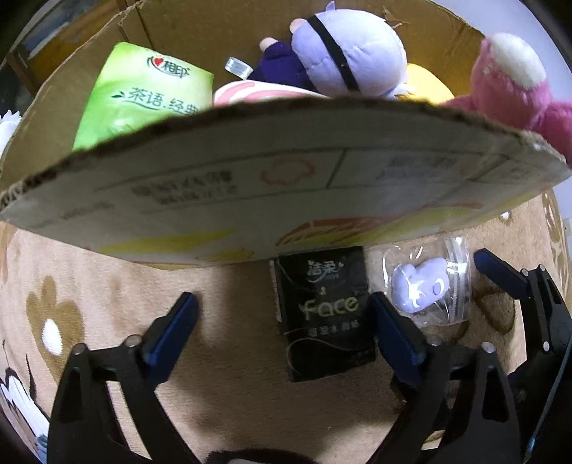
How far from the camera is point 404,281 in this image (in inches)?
3.72

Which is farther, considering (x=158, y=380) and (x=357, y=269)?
(x=357, y=269)

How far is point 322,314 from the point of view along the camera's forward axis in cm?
8.8

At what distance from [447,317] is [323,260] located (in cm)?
8.6

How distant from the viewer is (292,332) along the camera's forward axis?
0.285ft

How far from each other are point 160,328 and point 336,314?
0.240 ft

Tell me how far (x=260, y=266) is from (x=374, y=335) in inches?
2.54

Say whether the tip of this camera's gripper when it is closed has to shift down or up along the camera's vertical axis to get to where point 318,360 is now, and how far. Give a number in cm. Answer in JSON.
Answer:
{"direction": "down", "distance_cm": 2.1}

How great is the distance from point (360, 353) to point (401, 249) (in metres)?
0.056

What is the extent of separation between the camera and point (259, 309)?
0.327 ft

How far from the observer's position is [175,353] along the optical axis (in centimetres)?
7.2

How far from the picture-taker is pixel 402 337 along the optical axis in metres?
0.066

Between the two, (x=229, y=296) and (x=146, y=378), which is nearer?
(x=146, y=378)

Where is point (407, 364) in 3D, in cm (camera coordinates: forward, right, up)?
(5.8, 4.3, -4.6)

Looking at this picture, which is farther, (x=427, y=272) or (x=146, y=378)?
(x=427, y=272)

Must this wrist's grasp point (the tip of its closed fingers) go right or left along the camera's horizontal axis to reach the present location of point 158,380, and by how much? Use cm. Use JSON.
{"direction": "left", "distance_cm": 4.4}

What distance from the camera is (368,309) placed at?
0.298ft

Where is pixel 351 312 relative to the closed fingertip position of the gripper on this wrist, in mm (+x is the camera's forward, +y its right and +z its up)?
(-41, 30, 0)

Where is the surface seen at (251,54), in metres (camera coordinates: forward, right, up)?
(0.117, -0.022, 0.127)

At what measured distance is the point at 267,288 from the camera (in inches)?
4.02

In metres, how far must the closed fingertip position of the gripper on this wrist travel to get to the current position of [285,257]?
0.045

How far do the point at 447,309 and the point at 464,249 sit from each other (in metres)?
0.038

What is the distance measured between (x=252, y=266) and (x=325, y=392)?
0.256ft

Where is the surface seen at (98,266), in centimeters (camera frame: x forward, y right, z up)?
(10.3, -11.7, -2.1)

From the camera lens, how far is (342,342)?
0.087 metres
